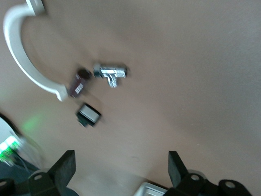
the white curved bracket at [25, 61] range from camera: 32.9 cm
the spot at pixel [116, 160] range from camera: 47.4 cm
the spot at pixel [218, 14] range from camera: 19.8 cm
the spot at pixel [26, 41] range from camera: 30.9 cm
the spot at pixel [96, 188] range from camera: 64.9 cm
the spot at pixel [213, 126] range from camera: 30.2 cm
the spot at pixel [143, 79] depth value: 28.5 cm
camera-to-spot at pixel [230, 81] distance: 24.4 cm
